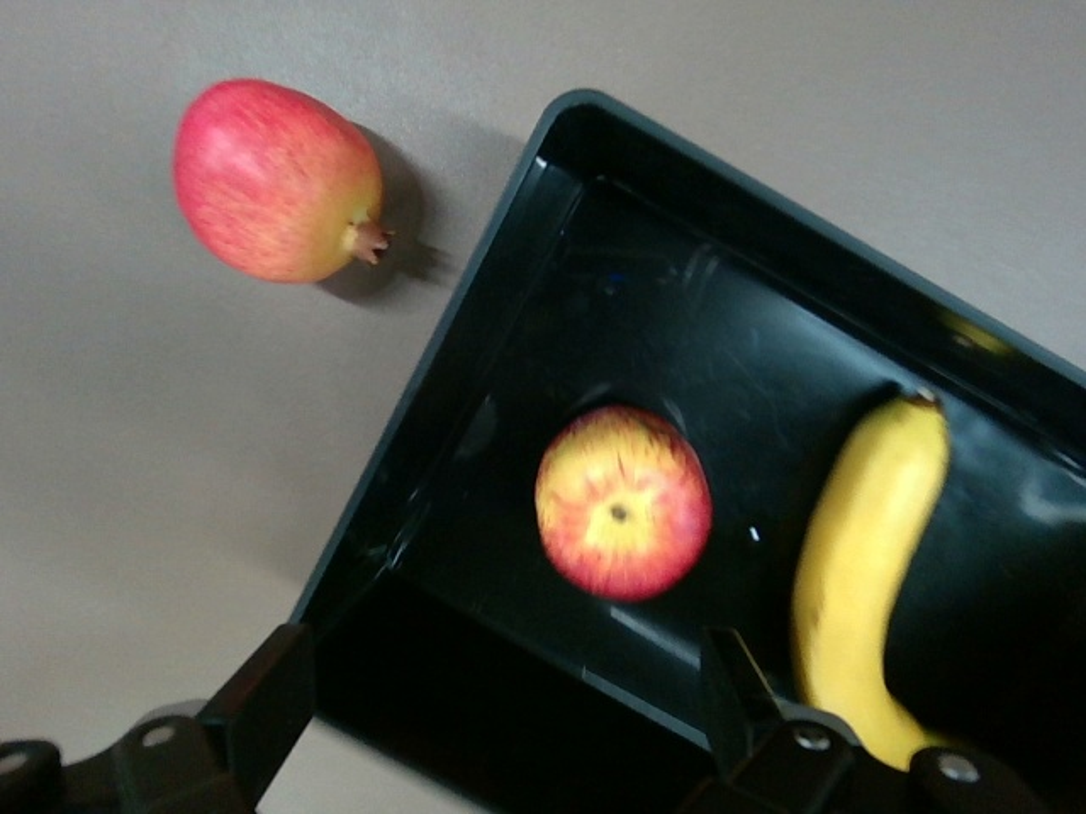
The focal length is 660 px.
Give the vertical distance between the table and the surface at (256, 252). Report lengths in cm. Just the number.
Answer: 6.4
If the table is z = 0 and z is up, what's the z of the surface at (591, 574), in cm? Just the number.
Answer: 6.8
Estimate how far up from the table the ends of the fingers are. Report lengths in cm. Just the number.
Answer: 16.0
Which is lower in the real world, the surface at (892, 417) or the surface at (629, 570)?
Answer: surface at (892, 417)
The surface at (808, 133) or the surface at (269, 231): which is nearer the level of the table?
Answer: surface at (808, 133)
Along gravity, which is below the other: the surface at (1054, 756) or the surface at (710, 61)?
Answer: surface at (710, 61)
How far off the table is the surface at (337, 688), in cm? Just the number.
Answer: 8.0
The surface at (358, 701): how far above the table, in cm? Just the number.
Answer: 7.9
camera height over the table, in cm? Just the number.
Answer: 30.3
